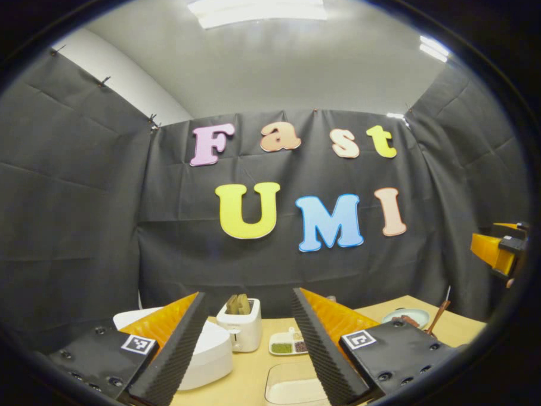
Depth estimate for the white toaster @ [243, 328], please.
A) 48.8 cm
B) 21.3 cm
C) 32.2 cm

A

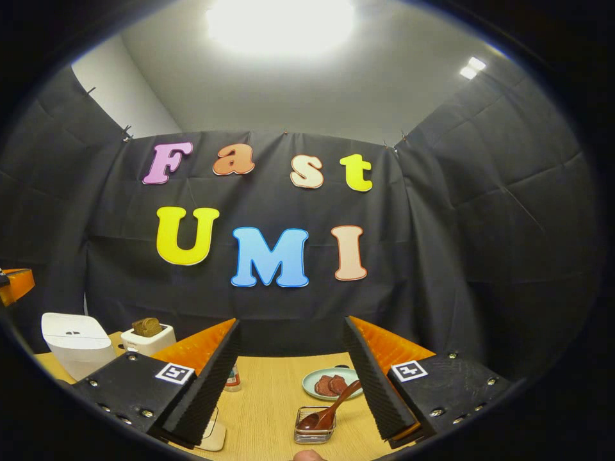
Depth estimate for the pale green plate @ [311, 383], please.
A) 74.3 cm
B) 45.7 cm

B

